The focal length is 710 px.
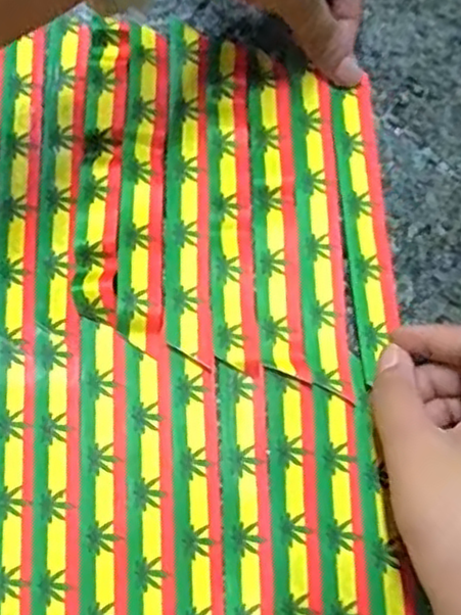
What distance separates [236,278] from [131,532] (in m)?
0.12

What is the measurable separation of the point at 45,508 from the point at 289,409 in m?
0.11

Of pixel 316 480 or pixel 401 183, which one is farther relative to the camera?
pixel 401 183

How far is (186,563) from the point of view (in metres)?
0.28

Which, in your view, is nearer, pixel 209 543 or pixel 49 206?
pixel 209 543

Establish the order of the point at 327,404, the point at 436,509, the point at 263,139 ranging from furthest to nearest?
the point at 263,139, the point at 327,404, the point at 436,509

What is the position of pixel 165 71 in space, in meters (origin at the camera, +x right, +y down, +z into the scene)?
(-0.032, -0.114, 0.358)

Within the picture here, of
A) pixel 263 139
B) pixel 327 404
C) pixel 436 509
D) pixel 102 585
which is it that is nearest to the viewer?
pixel 436 509

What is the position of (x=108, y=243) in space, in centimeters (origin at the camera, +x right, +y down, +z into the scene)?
(-5.5, -2.8, 32.1)

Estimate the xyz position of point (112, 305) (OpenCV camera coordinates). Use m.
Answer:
(-0.052, -0.001, 0.312)

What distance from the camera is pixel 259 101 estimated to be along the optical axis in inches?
14.15

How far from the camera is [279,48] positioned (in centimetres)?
37.4

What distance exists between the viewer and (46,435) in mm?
295

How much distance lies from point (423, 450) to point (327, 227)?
0.13 meters

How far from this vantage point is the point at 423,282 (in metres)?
0.34

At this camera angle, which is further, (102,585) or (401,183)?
(401,183)

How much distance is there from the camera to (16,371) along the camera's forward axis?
0.30 meters

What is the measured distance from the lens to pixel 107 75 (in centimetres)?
35.7

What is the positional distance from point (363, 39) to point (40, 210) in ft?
0.61

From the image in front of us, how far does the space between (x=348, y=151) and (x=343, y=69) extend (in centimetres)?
4.0

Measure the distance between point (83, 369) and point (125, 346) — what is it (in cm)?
2.1

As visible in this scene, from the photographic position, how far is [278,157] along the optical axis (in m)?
0.35

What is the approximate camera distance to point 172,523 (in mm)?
288
